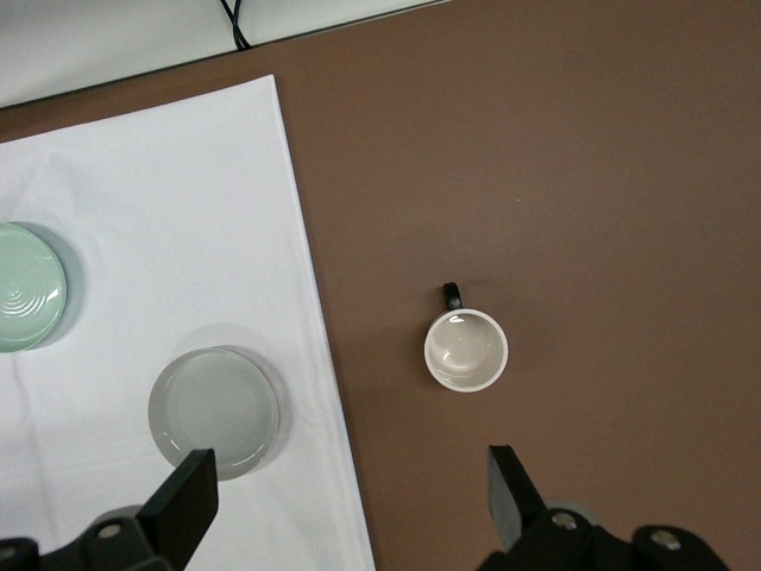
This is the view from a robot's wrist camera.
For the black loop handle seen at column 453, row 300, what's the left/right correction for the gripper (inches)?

Right 4.0 inches.

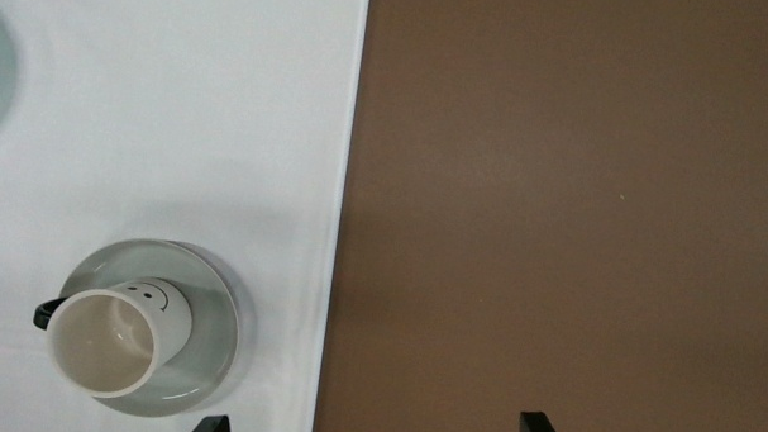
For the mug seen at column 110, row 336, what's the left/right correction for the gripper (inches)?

Left 11.1 inches.

